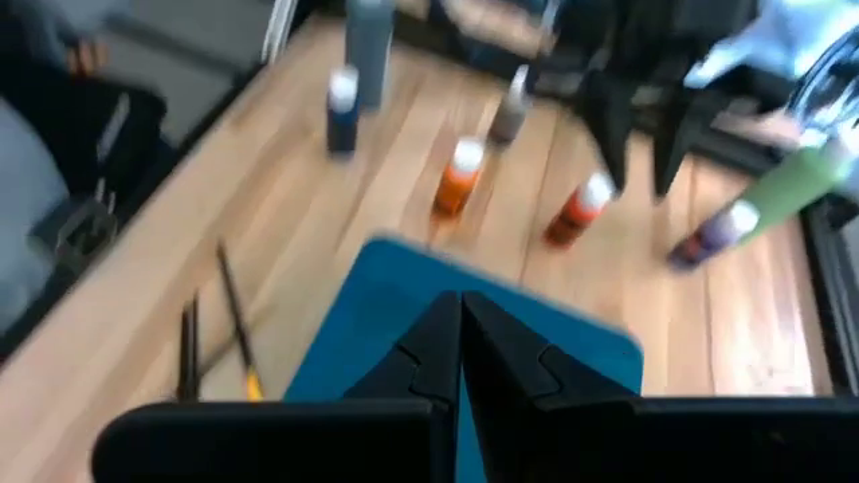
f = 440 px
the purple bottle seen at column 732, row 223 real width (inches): 1.3
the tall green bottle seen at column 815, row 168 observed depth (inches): 17.0
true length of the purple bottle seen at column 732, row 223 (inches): 4.0
